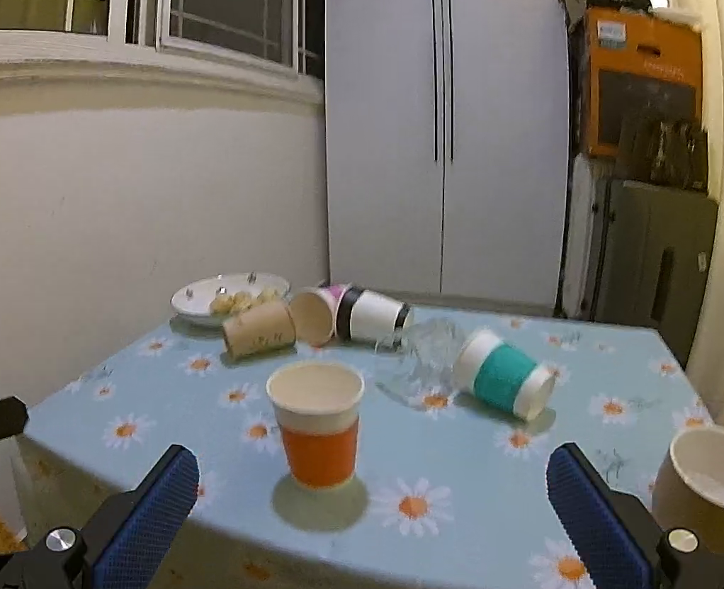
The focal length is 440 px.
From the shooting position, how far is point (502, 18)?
141.2 cm

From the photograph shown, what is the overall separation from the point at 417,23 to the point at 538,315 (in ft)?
4.366

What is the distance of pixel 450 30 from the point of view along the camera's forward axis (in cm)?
149.5

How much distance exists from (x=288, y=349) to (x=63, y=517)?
37.2 centimetres

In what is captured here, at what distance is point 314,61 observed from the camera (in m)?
1.696

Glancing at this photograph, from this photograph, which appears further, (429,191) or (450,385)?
(429,191)

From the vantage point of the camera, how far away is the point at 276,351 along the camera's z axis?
0.569 meters

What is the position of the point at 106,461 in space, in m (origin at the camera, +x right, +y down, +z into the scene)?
(-0.249, 0.156, 0.345)

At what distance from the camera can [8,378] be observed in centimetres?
58.4

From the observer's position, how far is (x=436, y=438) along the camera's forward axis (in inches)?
15.30

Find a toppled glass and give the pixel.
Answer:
(426, 355)

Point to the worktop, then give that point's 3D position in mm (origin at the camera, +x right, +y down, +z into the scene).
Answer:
(161, 355), at (-283, 81, 561)

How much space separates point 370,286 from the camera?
1954 millimetres

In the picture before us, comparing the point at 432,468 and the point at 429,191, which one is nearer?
the point at 432,468

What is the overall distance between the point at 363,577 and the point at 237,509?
0.116m

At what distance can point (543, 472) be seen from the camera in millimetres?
330

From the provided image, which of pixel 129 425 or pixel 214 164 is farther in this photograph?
pixel 214 164

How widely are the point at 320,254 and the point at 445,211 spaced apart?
23.24 inches

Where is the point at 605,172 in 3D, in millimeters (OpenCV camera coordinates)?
(809, -425, 1257)
